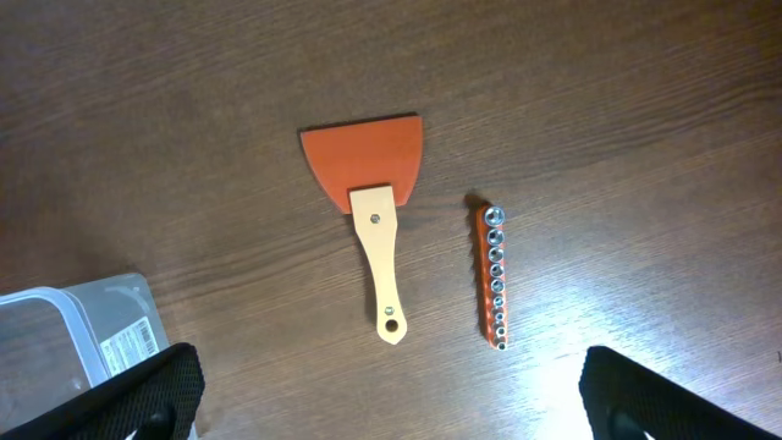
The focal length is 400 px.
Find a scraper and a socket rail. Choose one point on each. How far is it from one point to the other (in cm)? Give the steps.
Scraper: pixel (374, 194), depth ≈ 31.5 cm
Socket rail: pixel (491, 280), depth ≈ 32.7 cm
Gap across the image ≈ 11.9 cm
Depth gap = 32.7 - 31.5 = 1.2 cm
Straight-line distance = sqrt(gap across the image^2 + depth gap^2) = sqrt(11.9^2 + 1.2^2) = 12.0 cm
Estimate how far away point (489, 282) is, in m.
0.328
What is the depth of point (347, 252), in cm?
33.5
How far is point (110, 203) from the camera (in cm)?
32.7
